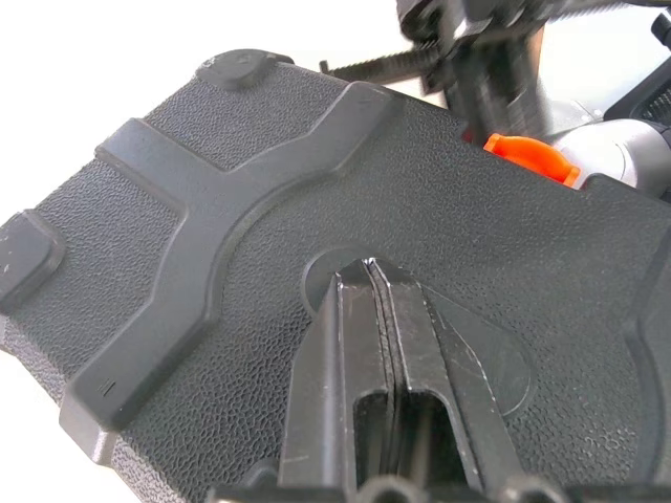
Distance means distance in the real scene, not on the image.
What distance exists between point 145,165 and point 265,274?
0.195 feet

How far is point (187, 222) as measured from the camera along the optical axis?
120mm

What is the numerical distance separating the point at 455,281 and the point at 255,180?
0.066m

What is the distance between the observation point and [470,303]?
0.354 feet

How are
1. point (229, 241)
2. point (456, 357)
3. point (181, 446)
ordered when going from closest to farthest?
point (456, 357) → point (181, 446) → point (229, 241)

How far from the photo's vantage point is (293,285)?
0.110 metres

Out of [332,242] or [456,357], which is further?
[332,242]

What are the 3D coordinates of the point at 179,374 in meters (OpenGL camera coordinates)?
(-0.037, -0.029, -0.099)

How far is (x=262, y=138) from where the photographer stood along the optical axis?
138 millimetres

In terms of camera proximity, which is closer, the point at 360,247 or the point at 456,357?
the point at 456,357

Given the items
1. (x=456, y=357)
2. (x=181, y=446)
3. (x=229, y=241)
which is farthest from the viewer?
(x=229, y=241)

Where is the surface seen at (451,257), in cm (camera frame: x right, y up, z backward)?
(3.2, -0.1, -11.6)

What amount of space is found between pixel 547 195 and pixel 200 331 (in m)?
0.104

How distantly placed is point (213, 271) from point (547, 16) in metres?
0.132

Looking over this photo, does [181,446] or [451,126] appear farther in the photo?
[451,126]

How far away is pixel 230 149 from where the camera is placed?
0.136m

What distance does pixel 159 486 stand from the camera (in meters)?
0.087

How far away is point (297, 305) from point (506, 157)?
3.50 inches

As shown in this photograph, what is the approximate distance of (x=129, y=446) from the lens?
0.091m

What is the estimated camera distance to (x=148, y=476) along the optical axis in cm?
8.9

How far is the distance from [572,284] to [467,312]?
3.0 cm

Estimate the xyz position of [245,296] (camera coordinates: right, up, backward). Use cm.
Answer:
(-2.4, -1.1, -10.9)

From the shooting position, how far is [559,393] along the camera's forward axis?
9.5cm
